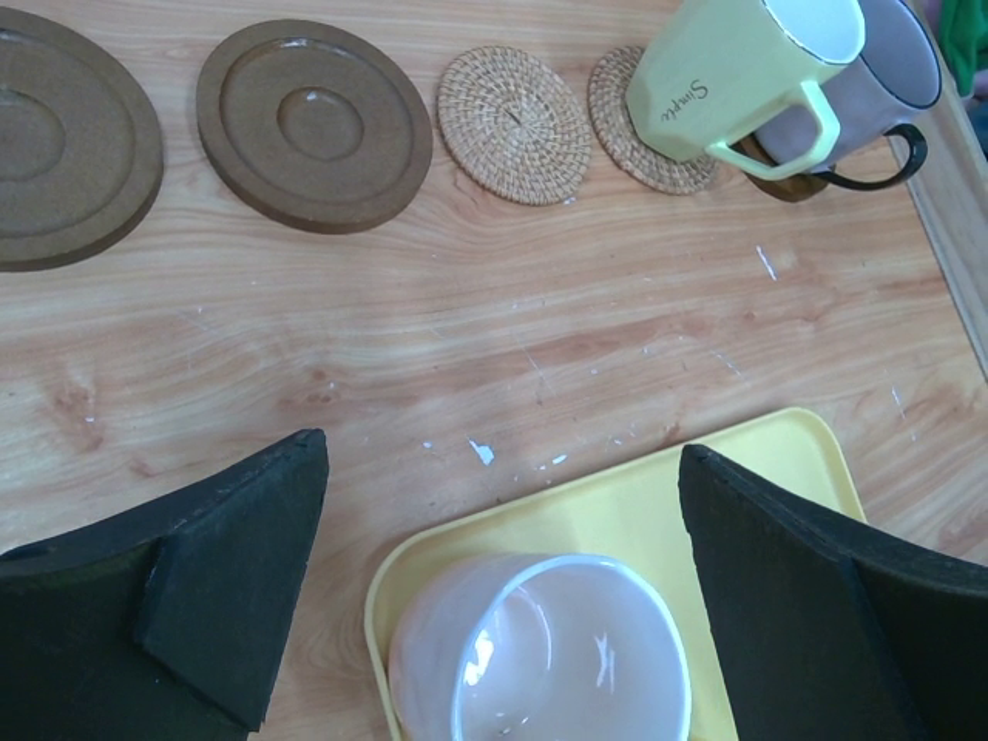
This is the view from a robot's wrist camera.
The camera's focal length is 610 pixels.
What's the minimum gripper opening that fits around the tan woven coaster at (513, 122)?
The estimated width of the tan woven coaster at (513, 122) is 9.7 centimetres.
